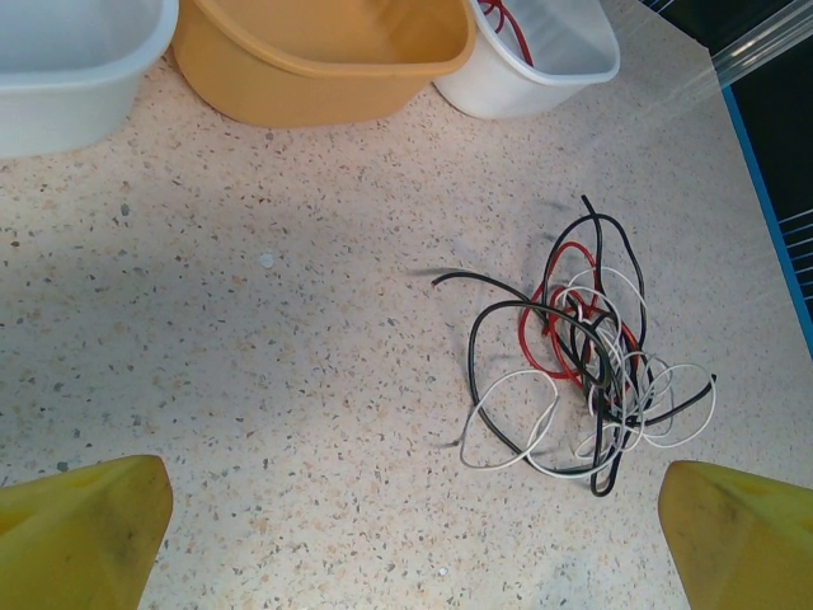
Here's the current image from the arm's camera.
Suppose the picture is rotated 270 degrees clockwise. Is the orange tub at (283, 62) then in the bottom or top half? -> Bottom
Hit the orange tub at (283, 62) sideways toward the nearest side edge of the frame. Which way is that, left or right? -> Left
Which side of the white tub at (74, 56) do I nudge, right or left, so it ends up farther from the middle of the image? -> Right
